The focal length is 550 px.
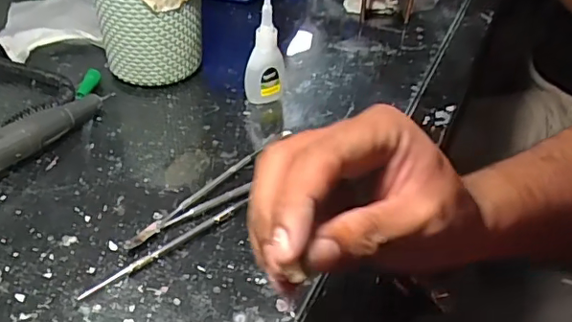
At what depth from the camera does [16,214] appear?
1.180 feet

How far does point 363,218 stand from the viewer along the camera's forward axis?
0.707 ft

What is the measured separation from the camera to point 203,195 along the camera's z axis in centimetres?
37.8

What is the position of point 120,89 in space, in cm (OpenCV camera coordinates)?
(-15.3, -6.5, 49.6)

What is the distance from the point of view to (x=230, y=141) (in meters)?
0.438

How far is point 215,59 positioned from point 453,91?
22.4cm

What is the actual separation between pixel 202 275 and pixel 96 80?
252 millimetres

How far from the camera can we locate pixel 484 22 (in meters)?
0.634

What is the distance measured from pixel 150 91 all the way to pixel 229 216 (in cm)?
18.1

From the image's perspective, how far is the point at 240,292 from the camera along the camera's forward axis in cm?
31.9

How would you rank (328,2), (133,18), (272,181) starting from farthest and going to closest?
(328,2), (133,18), (272,181)

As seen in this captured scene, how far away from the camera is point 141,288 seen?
0.315 m

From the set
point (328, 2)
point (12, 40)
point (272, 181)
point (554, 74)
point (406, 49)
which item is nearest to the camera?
point (272, 181)

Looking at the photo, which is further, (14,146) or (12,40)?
(12,40)

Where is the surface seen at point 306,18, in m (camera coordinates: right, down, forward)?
(0.019, -0.155, 0.627)

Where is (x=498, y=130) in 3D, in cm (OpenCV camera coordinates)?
(30.9, -4.1, 84.9)

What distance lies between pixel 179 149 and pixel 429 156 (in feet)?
0.748

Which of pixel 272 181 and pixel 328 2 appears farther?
pixel 328 2

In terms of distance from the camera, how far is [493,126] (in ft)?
2.766

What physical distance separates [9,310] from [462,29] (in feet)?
1.711

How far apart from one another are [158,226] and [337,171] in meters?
0.176

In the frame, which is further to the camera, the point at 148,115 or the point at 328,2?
the point at 328,2

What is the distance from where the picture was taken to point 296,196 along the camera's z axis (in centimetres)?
20.4
